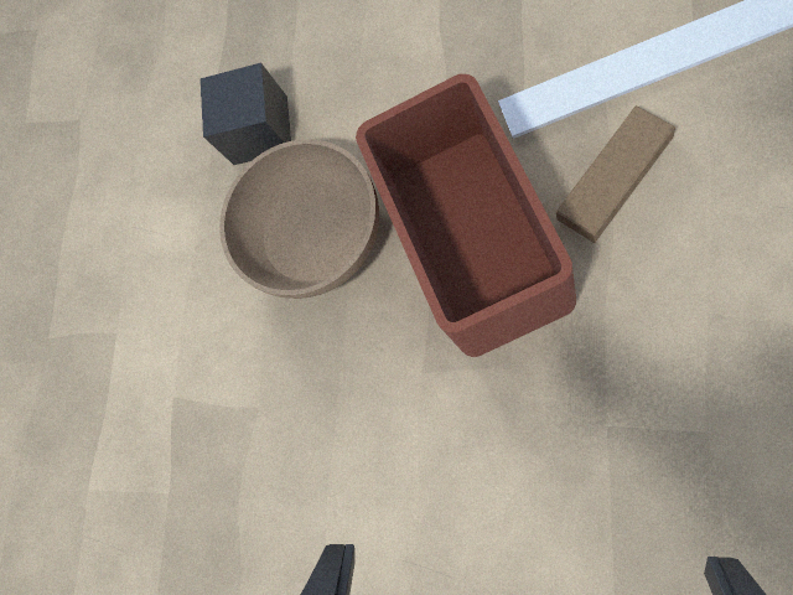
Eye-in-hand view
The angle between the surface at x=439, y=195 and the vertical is 90°.
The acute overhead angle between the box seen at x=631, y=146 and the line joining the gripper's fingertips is 53°.
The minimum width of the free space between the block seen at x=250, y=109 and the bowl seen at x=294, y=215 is 1.1 centimeters.
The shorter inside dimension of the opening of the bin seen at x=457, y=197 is 5.3 centimeters.
